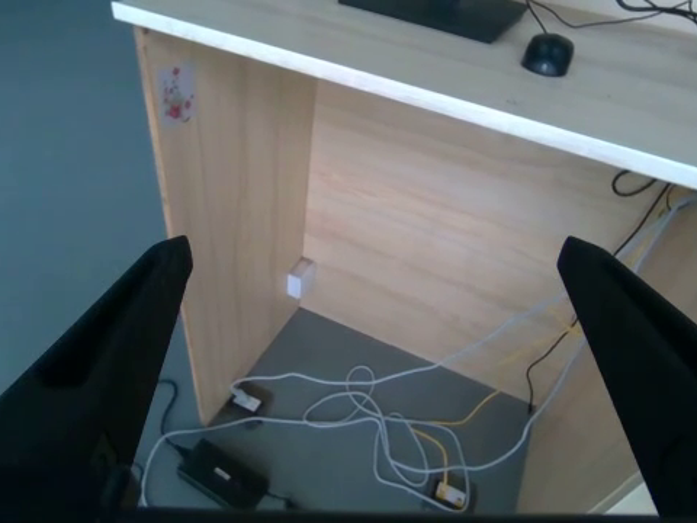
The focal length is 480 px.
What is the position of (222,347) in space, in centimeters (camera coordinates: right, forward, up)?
(-27.6, 105.4, -19.3)

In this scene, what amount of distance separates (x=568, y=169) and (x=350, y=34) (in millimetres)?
537

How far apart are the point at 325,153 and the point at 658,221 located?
65.4 centimetres

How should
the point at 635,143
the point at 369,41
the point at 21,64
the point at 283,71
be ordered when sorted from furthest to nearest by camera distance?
the point at 21,64
the point at 283,71
the point at 369,41
the point at 635,143

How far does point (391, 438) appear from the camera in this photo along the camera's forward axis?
1164mm

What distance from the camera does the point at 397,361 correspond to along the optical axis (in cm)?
130.9

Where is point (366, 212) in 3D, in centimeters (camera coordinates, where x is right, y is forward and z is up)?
(4.3, 111.4, 10.9)

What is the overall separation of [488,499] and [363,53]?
3.308 feet

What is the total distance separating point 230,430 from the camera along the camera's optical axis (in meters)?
1.141

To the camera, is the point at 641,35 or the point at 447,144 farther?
the point at 447,144

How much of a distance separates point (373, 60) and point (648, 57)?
38.2cm

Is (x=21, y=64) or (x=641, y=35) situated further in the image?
(x=21, y=64)

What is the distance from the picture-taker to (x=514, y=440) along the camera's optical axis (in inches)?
46.38

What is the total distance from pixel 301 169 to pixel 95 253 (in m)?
0.796

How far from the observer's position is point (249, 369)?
1.234m

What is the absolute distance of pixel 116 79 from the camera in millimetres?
2126

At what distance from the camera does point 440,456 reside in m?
1.142

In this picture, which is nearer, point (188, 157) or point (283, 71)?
point (188, 157)

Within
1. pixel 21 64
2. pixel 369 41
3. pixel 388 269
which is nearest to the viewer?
pixel 369 41

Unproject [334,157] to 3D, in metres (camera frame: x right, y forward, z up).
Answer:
(-0.029, 1.057, 0.225)

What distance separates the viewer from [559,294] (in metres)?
1.053

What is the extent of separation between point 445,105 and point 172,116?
0.390 meters

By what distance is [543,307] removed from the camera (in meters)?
1.082
